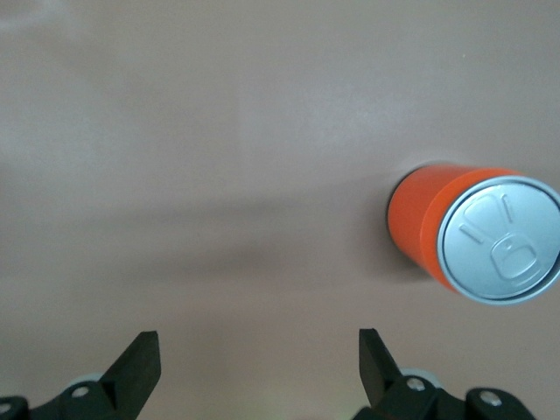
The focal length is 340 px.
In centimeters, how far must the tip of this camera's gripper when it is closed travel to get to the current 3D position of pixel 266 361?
57.0

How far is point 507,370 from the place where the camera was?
2.153 feet

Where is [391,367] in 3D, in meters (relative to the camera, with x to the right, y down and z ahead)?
(0.038, 0.054, 0.116)

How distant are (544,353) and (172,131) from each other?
2.692ft

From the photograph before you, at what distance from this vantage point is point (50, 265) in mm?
665

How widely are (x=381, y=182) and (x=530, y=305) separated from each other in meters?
0.372

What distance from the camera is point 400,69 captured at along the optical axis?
0.576 metres

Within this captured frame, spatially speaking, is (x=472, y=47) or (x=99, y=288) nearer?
(x=472, y=47)

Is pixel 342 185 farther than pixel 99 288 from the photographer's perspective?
No

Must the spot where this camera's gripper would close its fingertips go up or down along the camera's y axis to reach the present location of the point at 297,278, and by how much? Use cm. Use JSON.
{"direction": "down", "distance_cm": 6.9}

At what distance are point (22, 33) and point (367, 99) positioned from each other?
0.621 m

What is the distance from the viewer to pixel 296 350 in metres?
0.672

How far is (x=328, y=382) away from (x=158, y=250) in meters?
0.429

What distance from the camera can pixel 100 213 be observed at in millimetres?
644

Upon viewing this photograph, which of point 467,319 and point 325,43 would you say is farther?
point 467,319

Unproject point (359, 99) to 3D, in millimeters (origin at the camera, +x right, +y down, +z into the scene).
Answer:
(134, -195, 588)

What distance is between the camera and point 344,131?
0.598 m

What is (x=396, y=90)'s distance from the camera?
582 millimetres

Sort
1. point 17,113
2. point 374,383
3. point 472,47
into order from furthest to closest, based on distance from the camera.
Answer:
point 17,113, point 472,47, point 374,383

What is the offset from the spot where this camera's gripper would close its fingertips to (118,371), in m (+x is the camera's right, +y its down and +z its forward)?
(-0.046, -0.005, -0.048)

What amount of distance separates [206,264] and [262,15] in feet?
1.500

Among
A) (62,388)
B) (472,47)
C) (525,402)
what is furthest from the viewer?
(62,388)

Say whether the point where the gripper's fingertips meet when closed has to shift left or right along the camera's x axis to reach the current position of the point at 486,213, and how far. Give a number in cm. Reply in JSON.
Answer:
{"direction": "right", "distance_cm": 26.2}

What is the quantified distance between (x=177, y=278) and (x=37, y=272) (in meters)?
0.285

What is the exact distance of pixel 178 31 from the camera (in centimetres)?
58.4

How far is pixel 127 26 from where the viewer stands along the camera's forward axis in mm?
587

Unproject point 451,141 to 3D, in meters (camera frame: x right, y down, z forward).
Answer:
(0.297, -0.123, 0.592)
